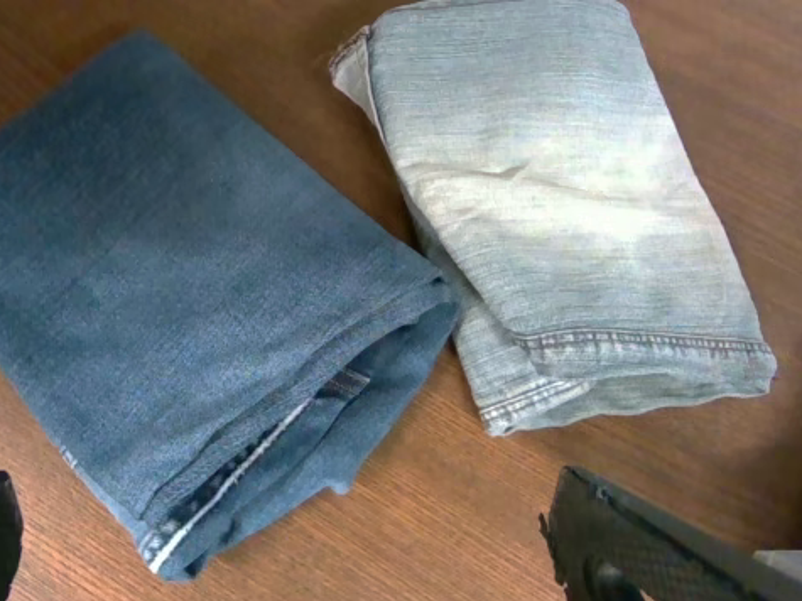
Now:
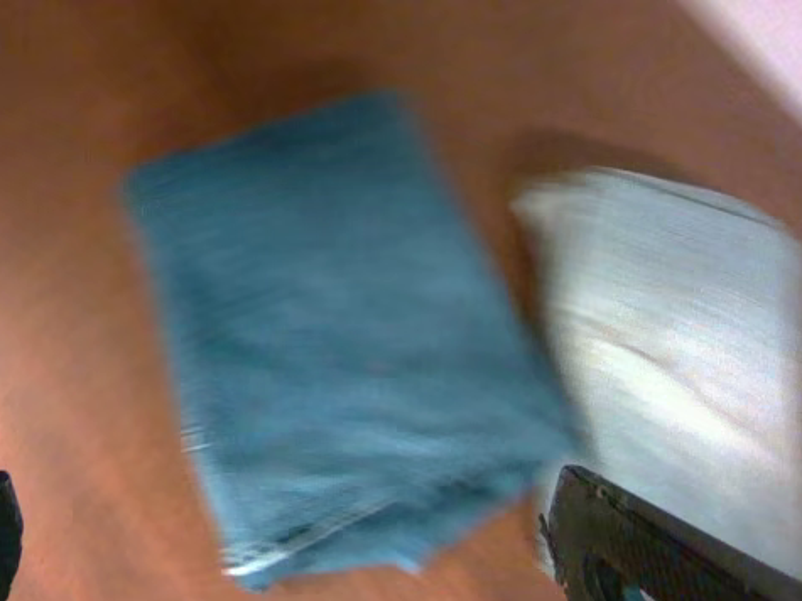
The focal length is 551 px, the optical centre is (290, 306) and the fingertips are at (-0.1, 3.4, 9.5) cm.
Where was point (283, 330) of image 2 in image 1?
[105, 310]
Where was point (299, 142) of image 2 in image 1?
[55, 119]
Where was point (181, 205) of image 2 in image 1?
out of view
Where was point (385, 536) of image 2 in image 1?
[299, 466]
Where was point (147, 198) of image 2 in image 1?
out of view
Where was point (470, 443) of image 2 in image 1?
[329, 335]
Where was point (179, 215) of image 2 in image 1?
out of view
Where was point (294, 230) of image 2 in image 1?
[79, 208]
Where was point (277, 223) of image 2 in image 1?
[60, 209]
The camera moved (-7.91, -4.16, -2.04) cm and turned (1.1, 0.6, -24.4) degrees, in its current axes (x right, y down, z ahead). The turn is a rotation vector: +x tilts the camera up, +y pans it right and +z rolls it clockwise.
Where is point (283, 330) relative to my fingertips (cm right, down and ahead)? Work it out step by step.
In image 1: (105, 310)
Lens distortion: small
Without the rotation = (105, 310) rotated by (-1.1, -0.6, 24.4) degrees = (112, 242)
Disparity in x = 112 − 283 = -171 px
Pixels from centre = 112 − 290 = -178 px
Depth = (focal length × move right − pixels from centre × move ahead) / disparity = (551 × (-7.91) − (-178) × (-2.04)) / (-171) = (-4358.41 − 363.12) / (-171) = -4721.53 / (-171) = 27.6 cm
Right of the camera = (x − centre x) × depth / focal length = (283 − 290) × 27.6 / 551 = -0.4 cm
Down from the camera = (y − centre y) × depth / focal length = (330 − 306) × 27.6 / 551 = 1.2 cm
From the fingertips = (right, down, depth) − fingertips = (-0.4, 1.2, 27.6) − (-0.1, 3.4, 9.5) = (-0.3, -2.2, 18.1) cm
Would the fingertips close on that exact spot? no
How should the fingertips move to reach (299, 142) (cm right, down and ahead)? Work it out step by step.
In image 1: (55, 119)
Lens distortion: small
Without the rotation = (55, 119) rotated by (-1.1, -0.6, 24.4) degrees = (146, 49)
Disparity in x = 146 − 299 = -153 px
Pixels from centre = 146 − 290 = -144 px
Depth = (focal length × move right − pixels from centre × move ahead) / disparity = (551 × (-7.91) − (-144) × (-2.04)) / (-153) = (-4358.41 − 293.76) / (-153) = -4652.17 / (-153) = 30.4 cm
Right of the camera = (x − centre x) × depth / focal length = (299 − 290) × 30.4 / 551 = 0.5 cm
Down from the camera = (y − centre y) × depth / focal length = (142 − 306) × 30.4 / 551 = -9.0 cm
From the fingertips = (right, down, depth) − fingertips = (0.5, -9.0, 30.4) − (-0.1, 3.4, 9.5) = (0.6, -12.4, 20.9) cm
Would the fingertips close on that exact spot? no
